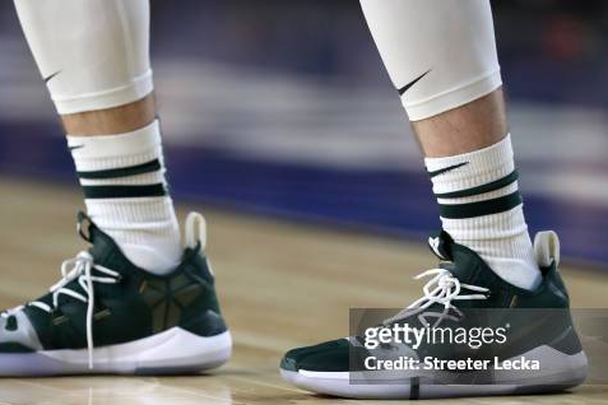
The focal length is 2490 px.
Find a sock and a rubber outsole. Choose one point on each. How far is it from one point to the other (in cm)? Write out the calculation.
Sock: pixel (486, 209), depth ≈ 240.2 cm
Rubber outsole: pixel (105, 358), depth ≈ 254.2 cm
Difference in the image plane ≈ 40.5 cm
Depth difference = 254.2 − 240.2 = 14.0 cm
Distance = √(difference in the image plane² + depth difference²) = √(40.5² + 14.0²) = 42.9 cm
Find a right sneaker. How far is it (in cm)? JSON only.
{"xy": [97, 320], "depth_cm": 253.6}
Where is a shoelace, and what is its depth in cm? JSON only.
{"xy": [86, 283], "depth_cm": 253.5}
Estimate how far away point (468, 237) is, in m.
2.42
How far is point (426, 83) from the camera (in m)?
2.37
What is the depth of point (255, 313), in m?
2.94
